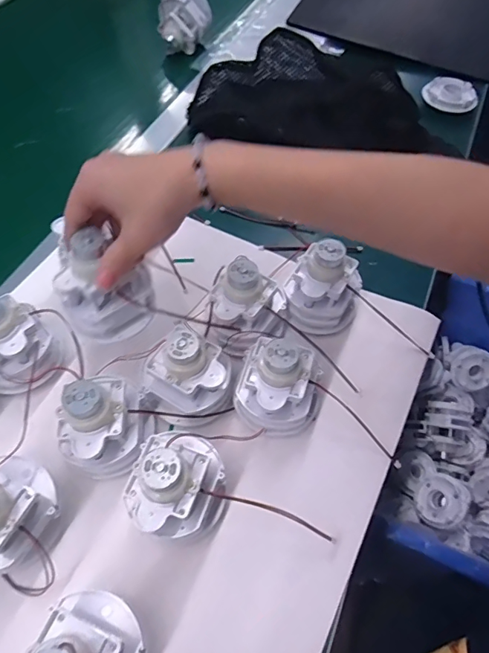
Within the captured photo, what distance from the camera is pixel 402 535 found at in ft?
1.603

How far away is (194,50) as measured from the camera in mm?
669

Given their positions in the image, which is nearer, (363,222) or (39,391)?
(363,222)

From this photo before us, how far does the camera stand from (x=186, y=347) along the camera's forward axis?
30.8cm

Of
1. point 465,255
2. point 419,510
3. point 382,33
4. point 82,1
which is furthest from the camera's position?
point 82,1

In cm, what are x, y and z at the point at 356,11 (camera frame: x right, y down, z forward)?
(18.8, -53.0, 74.7)

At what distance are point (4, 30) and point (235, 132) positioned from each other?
0.749 meters

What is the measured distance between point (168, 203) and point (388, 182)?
0.435 feet

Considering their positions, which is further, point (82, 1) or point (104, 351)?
point (82, 1)

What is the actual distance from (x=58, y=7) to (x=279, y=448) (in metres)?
1.075

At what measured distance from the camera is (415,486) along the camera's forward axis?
2.171 ft

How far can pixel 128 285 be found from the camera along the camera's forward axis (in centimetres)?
34.2

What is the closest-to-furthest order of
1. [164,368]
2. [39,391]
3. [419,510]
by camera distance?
1. [164,368]
2. [39,391]
3. [419,510]

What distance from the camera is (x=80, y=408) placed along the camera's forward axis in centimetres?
28.3

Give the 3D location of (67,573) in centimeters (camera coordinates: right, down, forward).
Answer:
(-12.3, 17.1, 30.8)

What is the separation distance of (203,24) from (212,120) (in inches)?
10.02

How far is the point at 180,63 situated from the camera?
0.686m

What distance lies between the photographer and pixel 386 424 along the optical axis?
36.3 cm

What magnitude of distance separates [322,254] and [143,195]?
0.497 feet

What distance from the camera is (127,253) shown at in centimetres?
29.3

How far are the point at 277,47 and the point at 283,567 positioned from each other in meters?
0.500

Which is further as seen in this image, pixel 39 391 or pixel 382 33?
pixel 382 33

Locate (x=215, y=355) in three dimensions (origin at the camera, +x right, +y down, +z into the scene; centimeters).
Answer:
(-2.2, 2.2, 33.3)
